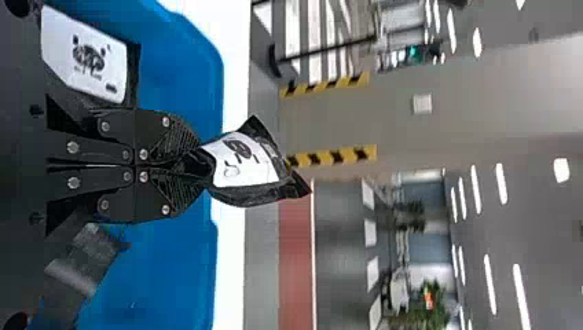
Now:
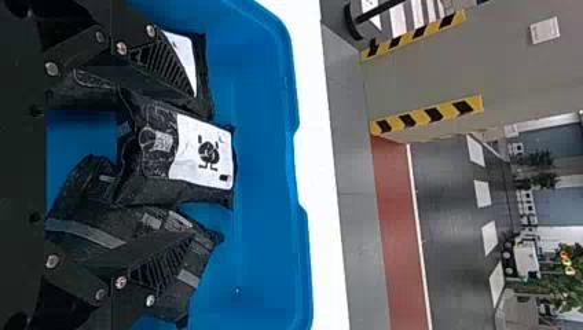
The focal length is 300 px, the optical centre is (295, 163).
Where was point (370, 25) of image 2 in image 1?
[290, 68]
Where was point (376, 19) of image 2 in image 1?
[296, 64]
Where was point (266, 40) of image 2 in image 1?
[202, 62]
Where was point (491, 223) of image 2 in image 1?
[375, 260]
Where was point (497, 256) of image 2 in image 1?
[377, 290]
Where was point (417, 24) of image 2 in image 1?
[330, 75]
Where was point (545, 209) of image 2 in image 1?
[415, 249]
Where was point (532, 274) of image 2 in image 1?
[403, 306]
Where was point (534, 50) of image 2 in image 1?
[414, 118]
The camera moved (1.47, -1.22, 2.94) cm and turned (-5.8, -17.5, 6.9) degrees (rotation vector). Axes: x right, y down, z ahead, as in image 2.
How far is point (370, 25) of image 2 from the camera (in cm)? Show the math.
Match in image 1: (290, 68)
Lens distortion: small
Without the rotation = (290, 68) rotated by (5.8, 17.5, -6.9) degrees = (371, 24)
Parallax in x = 371 - 370 = 1 px, too small to triangulate
Depth by eye ≈ 274.3 cm
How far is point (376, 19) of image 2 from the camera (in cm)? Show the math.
Match in image 1: (296, 64)
Lens distortion: small
Without the rotation = (296, 64) rotated by (5.8, 17.5, -6.9) degrees = (377, 18)
Parallax in x = 377 - 376 = 1 px, too small to triangulate
Depth by eye ≈ 285.9 cm
